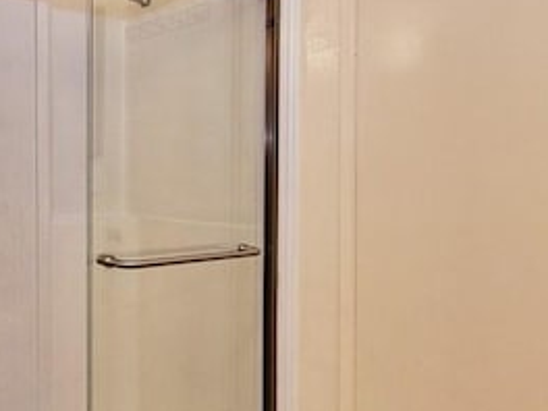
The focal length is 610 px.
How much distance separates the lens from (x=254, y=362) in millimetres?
1921

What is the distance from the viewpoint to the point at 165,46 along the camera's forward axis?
5.94ft

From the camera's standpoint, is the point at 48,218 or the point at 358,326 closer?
the point at 358,326

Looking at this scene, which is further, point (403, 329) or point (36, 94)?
point (36, 94)

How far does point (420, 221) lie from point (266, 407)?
2.45 ft

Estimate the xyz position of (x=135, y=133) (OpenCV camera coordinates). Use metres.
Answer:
(-0.41, -0.21, 1.76)

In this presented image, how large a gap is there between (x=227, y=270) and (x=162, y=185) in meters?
0.34

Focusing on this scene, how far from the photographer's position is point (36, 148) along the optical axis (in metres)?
2.02

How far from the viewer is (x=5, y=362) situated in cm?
195

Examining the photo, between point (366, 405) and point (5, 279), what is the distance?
122 centimetres

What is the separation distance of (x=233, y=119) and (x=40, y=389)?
118 centimetres

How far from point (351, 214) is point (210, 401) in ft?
2.38

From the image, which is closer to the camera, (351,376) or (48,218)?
(351,376)

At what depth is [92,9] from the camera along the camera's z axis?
1638 millimetres

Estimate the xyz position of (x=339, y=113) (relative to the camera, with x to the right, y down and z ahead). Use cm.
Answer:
(16, -25, 176)

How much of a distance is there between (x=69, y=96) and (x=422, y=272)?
4.28 feet

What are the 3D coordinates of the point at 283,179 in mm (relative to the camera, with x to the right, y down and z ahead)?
(13, -75, 1874)

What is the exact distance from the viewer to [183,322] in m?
1.89

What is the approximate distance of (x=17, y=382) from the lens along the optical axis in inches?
77.9

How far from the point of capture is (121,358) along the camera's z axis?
1807 mm

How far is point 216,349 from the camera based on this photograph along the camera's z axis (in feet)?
6.30
